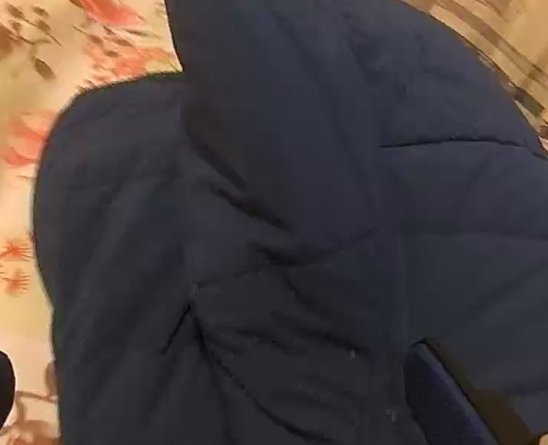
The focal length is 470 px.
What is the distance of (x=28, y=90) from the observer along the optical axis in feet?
0.82

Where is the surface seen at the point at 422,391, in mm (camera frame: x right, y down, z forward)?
(36, 39, 102)

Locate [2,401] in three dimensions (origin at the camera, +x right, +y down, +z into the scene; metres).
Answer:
(-0.063, 0.043, 0.092)

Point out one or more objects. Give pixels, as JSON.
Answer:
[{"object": "navy jacket", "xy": [330, 252]}]

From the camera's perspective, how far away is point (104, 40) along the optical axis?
0.35 metres

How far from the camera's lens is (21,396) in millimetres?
143

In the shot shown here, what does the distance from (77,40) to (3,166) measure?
0.16 m

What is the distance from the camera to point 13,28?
26.1 cm

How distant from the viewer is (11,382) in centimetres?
9.7

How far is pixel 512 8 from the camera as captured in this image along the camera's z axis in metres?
0.91

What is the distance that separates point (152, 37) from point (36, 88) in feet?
0.51

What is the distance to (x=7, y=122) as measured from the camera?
0.736 feet

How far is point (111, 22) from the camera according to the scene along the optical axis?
0.38 m
